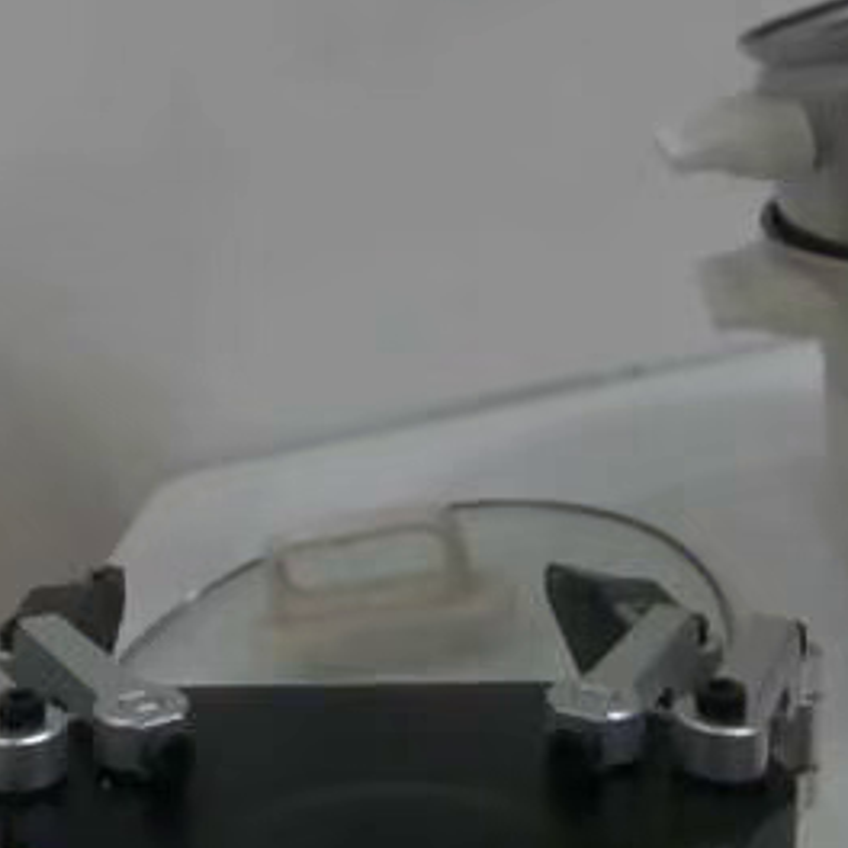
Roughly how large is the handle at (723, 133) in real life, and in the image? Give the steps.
Physical span ≈ 4.8 cm
Edge pixels: (673, 128), (814, 143)
Apparent span = √((814 − 673)² + (143 − 128)²) = 142 px
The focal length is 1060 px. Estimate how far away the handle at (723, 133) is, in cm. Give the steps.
Depth = focal length × physical span / apparent span = 1060 × 4.8 / 142 = 35.8 cm
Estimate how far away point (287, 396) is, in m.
0.77
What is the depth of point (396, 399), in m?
0.75
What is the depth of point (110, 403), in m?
0.79
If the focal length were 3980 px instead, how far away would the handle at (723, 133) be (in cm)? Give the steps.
Depth = focal length × physical span / apparent span = 3980 × 4.8 / 142 = 134.5 cm
